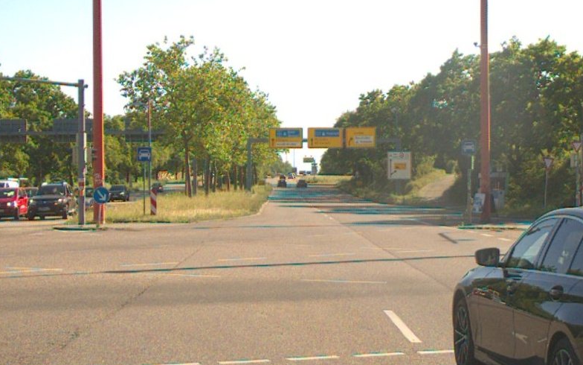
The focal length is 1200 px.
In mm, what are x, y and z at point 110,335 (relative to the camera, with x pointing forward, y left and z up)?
(12635, 1910, -1537)

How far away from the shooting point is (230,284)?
62.4 feet

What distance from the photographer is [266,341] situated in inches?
481

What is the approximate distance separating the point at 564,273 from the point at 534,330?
0.49 m

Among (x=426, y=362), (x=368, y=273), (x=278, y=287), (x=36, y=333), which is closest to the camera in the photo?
(x=426, y=362)

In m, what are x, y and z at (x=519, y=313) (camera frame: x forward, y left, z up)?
(8.82, -1.67, -0.91)

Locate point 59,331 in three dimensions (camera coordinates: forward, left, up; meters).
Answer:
(12.89, 2.49, -1.52)

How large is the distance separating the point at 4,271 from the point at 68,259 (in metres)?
4.12

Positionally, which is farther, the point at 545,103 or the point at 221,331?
the point at 545,103

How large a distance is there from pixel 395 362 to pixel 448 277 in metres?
9.69

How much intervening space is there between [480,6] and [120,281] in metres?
38.6

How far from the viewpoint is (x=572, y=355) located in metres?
7.47

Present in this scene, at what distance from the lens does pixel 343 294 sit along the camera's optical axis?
17.4 m

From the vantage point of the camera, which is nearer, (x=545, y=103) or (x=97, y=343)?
(x=97, y=343)

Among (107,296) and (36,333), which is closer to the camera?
(36,333)

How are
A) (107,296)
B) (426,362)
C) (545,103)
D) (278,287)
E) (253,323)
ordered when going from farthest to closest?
(545,103)
(278,287)
(107,296)
(253,323)
(426,362)

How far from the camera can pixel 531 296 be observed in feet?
28.1

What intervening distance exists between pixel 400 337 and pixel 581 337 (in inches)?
204

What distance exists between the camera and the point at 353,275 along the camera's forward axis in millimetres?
20818

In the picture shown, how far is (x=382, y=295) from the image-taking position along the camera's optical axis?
57.3ft

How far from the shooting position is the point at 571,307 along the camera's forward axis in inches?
299

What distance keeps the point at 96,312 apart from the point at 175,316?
3.53ft

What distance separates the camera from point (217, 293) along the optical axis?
17.5m
